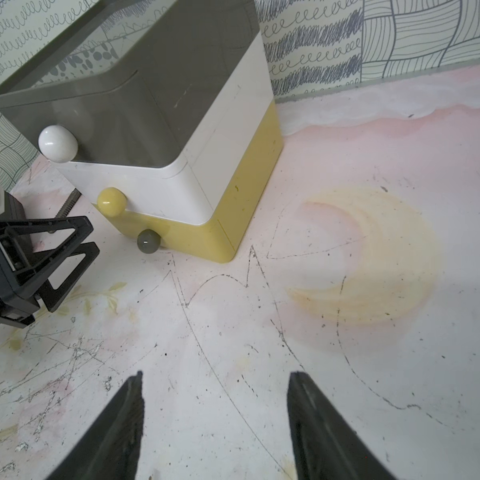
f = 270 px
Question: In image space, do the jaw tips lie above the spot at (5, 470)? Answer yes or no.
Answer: yes

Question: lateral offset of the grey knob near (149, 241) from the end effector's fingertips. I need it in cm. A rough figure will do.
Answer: left: 8 cm

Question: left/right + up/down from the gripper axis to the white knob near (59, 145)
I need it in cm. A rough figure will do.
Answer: left: 13 cm / up: 5 cm

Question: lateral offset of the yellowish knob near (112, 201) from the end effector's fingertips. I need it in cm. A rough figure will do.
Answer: left: 10 cm

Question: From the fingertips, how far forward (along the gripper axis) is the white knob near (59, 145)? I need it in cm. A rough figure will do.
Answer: 16 cm

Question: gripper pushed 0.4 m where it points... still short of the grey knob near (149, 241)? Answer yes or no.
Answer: no

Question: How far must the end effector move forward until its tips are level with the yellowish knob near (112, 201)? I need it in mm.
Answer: 192 mm

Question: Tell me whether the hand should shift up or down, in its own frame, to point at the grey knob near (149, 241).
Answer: down

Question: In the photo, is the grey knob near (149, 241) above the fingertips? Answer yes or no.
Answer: yes

